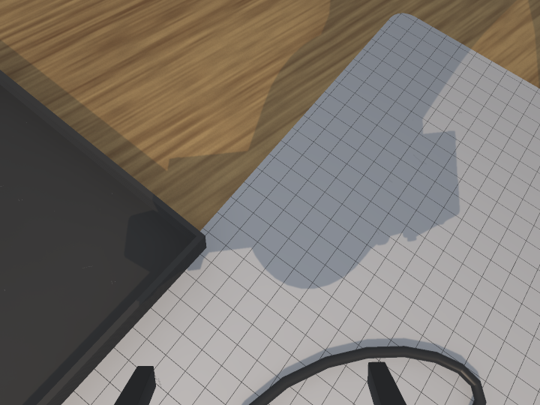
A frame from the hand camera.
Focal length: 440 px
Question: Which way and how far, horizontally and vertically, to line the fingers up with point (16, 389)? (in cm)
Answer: left by 11.7, down by 3.5

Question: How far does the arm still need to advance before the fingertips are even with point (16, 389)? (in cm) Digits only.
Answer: 3.3

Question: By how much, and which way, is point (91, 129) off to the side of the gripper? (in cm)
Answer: left by 11.0

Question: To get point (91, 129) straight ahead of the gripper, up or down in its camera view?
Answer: up

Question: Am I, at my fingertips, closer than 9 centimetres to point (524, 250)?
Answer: no

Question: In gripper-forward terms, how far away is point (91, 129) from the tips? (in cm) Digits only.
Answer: 13.4

